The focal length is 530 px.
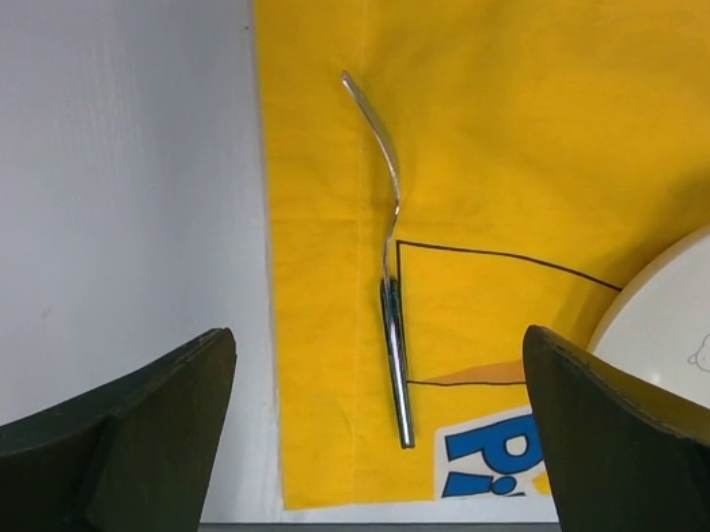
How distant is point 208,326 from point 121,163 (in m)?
0.089

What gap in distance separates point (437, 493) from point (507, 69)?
0.264 m

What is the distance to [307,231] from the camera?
0.814 feet

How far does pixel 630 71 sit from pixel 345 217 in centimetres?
13.9

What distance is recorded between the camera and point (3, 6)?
0.652 feet

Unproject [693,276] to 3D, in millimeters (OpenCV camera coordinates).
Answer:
(176, 5, 268)

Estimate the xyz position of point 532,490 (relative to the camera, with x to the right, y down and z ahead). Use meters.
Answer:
(0.120, 0.151, 0.350)

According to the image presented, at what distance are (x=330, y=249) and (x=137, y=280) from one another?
9.3 centimetres

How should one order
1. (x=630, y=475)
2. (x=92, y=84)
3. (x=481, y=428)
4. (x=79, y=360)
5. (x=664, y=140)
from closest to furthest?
(x=630, y=475), (x=92, y=84), (x=664, y=140), (x=79, y=360), (x=481, y=428)

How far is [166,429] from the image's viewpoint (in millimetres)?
104

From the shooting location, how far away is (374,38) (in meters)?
0.210

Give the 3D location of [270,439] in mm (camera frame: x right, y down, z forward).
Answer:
(-49, 102, 312)

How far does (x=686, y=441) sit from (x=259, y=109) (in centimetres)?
19.5

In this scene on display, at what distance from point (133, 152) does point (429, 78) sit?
12.8cm

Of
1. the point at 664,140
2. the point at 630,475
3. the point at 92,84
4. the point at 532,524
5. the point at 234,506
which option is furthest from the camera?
the point at 532,524

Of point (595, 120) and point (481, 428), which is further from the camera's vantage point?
point (481, 428)

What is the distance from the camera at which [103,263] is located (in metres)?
0.251

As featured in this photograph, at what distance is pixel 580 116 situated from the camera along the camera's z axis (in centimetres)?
22.9

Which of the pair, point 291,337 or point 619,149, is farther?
point 291,337

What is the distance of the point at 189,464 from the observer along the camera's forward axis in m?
0.115

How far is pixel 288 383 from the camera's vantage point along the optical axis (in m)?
0.291

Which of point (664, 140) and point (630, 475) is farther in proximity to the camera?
point (664, 140)

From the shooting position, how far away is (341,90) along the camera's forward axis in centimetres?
21.9
